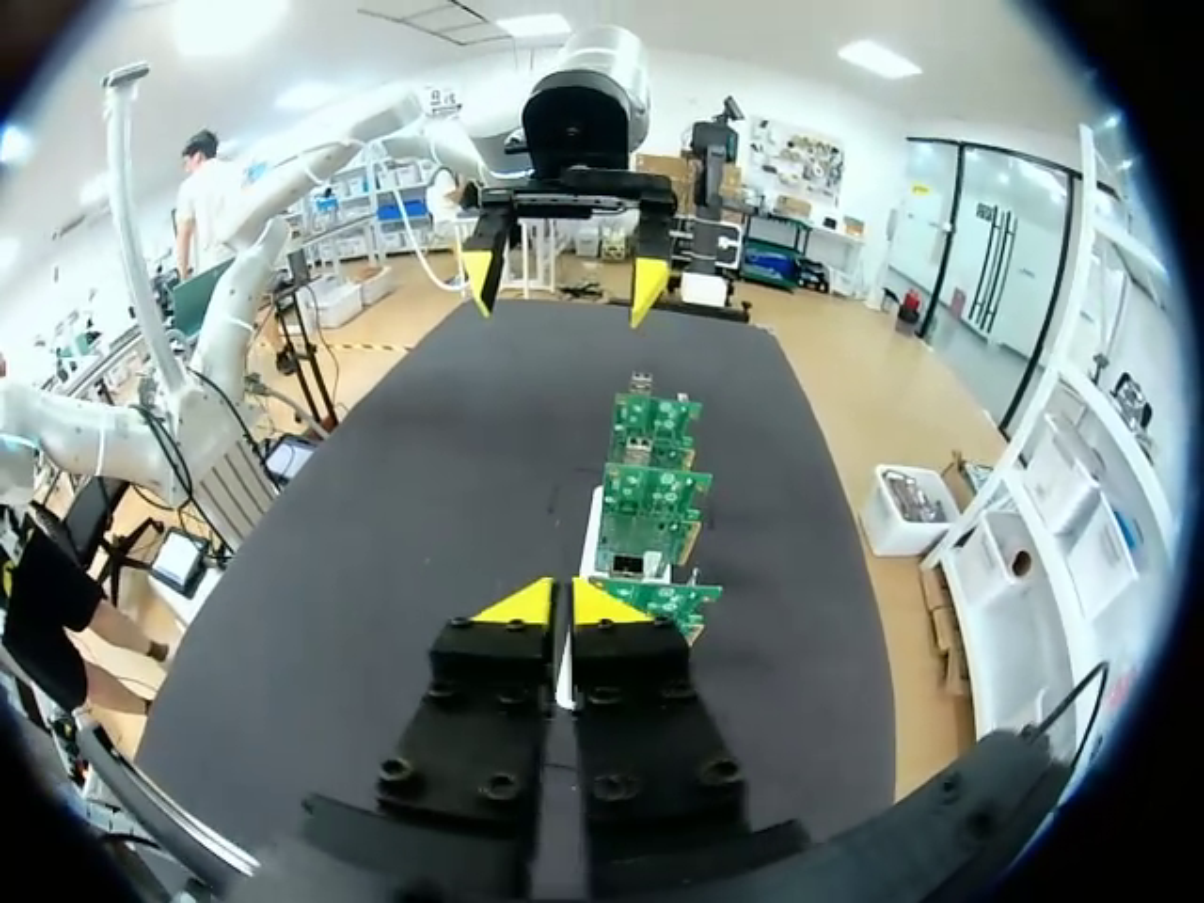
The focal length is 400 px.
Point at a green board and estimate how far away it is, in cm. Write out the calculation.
Location: (653, 422)
Edge pixels: (612, 426), (688, 435)
Apparent size = √((688 − 612)² + (435 − 426)²) = 77 px
True size ≈ 6.1 cm
Distance from the camera = focal length × true size / apparent size = 400 × 6.1 / 77 = 31.7 cm
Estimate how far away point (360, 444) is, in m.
0.463
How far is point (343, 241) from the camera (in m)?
4.003
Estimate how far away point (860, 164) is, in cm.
273.7
